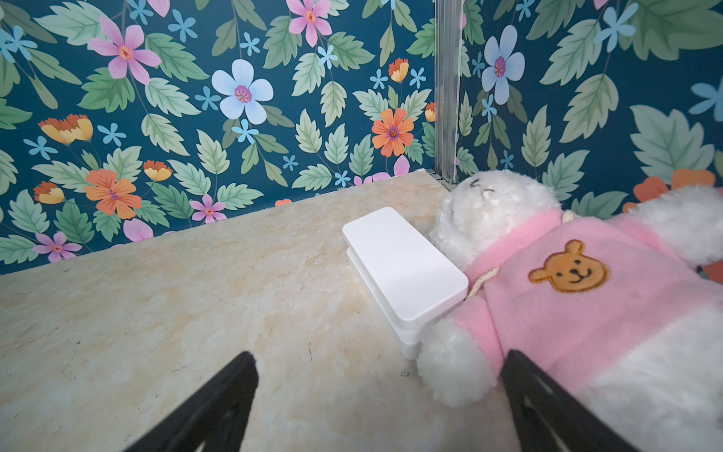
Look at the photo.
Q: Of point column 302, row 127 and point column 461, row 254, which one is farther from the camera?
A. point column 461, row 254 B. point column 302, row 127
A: B. point column 302, row 127
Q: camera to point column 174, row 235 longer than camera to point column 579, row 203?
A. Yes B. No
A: A. Yes
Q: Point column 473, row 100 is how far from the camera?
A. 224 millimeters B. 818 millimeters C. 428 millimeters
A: C. 428 millimeters
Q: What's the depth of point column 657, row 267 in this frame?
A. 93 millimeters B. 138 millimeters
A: B. 138 millimeters
